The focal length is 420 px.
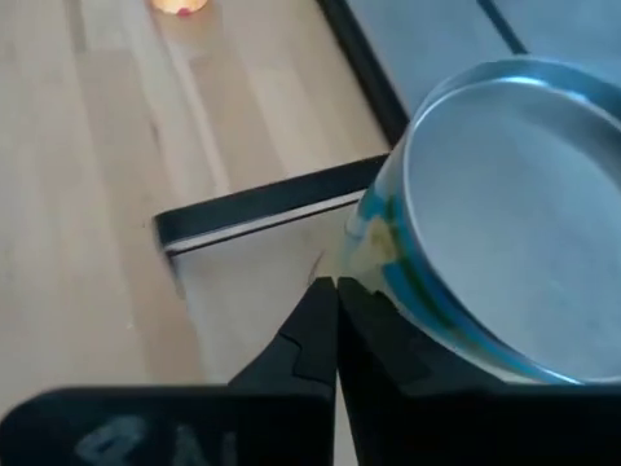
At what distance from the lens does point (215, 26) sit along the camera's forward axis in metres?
0.397

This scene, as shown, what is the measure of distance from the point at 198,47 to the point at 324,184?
30.4cm

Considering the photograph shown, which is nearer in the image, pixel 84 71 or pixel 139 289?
pixel 139 289

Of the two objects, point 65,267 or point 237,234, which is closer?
point 237,234

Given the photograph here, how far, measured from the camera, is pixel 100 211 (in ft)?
1.020

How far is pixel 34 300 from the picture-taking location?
280 millimetres

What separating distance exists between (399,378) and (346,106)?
355mm

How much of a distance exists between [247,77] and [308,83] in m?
0.057

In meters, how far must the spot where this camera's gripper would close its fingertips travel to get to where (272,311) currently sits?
0.056

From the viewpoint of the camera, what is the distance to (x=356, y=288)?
0.336ft

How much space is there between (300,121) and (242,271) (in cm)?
24.0

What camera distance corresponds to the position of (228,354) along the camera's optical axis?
153mm

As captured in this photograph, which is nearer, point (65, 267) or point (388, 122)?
point (65, 267)

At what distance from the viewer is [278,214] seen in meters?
0.141

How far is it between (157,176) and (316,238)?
20.5 cm

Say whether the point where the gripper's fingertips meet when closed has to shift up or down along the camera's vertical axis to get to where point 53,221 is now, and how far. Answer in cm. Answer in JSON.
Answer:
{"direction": "up", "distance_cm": 2.6}

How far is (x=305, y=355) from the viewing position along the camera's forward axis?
2.63 inches

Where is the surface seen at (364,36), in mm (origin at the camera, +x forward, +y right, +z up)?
(402, 51, 187)

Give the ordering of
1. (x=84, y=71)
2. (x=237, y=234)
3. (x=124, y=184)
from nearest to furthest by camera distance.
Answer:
(x=237, y=234) < (x=124, y=184) < (x=84, y=71)

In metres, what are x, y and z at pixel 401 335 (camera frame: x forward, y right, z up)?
(0.076, 0.016, -0.018)

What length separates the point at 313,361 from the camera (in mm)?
65

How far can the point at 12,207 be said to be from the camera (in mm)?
300

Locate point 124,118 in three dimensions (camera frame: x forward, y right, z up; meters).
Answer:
(0.344, -0.156, 0.096)

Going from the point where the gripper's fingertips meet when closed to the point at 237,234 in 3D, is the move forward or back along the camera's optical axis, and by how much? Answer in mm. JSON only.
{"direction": "forward", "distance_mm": 57}

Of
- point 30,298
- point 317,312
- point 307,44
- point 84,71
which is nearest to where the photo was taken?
point 317,312

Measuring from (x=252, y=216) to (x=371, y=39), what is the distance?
0.355 m

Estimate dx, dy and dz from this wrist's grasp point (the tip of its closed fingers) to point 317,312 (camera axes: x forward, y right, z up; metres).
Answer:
(-0.024, -0.003, 0.002)
